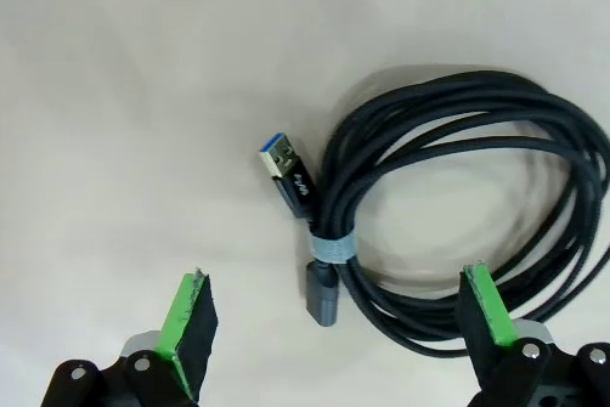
Question: How much distance separates the camera from the USB plug?
a. 163 mm
b. 80 mm
Answer: a

Question: Teleop here, how wide is the USB plug so I can set the jaws?
Answer: 13 mm

Question: how long the USB plug is?
a. 31 mm
b. 16 mm
Answer: a

